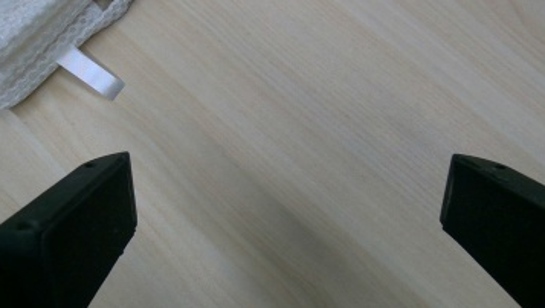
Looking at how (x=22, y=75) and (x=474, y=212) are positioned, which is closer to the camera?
(x=474, y=212)

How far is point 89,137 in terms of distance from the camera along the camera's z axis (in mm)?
155

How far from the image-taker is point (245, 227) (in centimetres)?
15.0

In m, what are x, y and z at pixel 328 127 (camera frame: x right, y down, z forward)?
(0.026, -0.013, 0.156)

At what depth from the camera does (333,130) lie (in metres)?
0.156

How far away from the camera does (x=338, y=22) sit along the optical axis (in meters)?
0.162

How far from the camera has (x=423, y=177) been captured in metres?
0.153

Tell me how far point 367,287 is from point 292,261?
0.034m

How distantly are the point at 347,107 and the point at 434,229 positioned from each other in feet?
0.219

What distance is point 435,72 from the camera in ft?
0.522

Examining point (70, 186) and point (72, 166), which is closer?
point (70, 186)

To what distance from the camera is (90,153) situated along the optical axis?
0.154 meters

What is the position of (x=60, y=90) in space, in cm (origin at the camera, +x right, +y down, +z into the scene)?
(-10.5, -3.1, 15.8)

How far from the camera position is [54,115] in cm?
15.6

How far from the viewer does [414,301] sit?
14.7cm

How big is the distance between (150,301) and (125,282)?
0.014 metres

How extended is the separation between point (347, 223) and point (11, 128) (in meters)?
0.167

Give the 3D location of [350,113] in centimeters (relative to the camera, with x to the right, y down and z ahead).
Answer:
(3.6, -1.9, 15.7)

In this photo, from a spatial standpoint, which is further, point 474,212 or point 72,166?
point 72,166

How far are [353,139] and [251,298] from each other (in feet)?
0.277

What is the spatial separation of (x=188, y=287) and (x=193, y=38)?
117 millimetres
